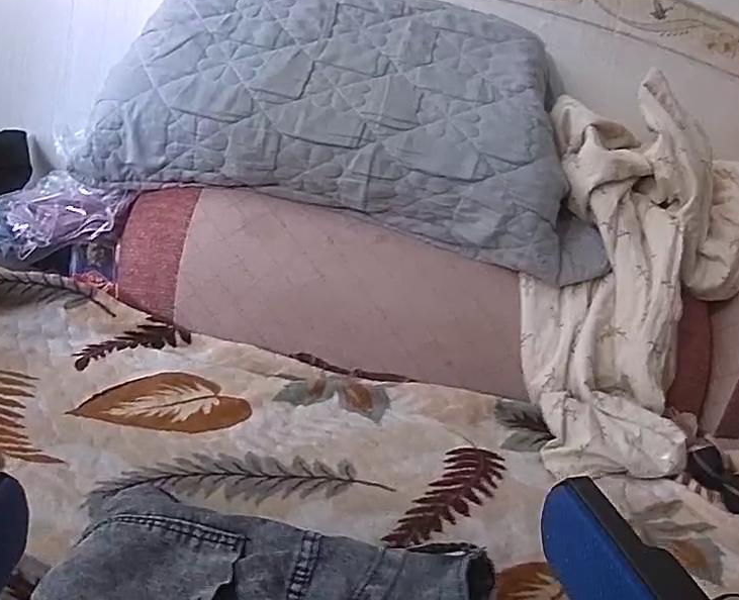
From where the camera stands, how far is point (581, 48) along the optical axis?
89.6 centimetres

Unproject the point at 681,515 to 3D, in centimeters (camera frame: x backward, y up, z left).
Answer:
(-57.0, -22.4, -33.7)

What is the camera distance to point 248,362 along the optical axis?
0.69 m

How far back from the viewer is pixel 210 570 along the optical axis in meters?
0.34

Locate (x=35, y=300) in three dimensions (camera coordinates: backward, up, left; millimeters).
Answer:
(-649, -1, 386)

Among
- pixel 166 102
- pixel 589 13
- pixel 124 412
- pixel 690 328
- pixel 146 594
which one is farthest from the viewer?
pixel 589 13

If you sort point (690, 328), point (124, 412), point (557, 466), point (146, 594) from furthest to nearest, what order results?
point (690, 328) → point (557, 466) → point (124, 412) → point (146, 594)

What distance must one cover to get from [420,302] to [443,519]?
0.931 ft

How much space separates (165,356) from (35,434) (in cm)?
20.6

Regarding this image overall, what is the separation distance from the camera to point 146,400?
1.904 ft

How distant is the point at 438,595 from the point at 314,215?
50.0cm

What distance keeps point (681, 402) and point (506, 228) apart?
351mm

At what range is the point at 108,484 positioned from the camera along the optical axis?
0.46 m

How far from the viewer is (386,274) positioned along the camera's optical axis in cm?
73.2

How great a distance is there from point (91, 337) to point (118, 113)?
276 mm

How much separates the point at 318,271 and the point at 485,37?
0.40 meters

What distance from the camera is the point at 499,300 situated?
2.404 ft

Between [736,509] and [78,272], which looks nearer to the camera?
[736,509]

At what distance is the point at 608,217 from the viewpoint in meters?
0.71

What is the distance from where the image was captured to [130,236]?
74.7cm

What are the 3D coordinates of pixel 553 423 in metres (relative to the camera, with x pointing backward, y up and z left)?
(-0.659, -0.135, -0.206)

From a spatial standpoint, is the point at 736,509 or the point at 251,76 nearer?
the point at 736,509

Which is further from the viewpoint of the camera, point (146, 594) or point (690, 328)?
point (690, 328)
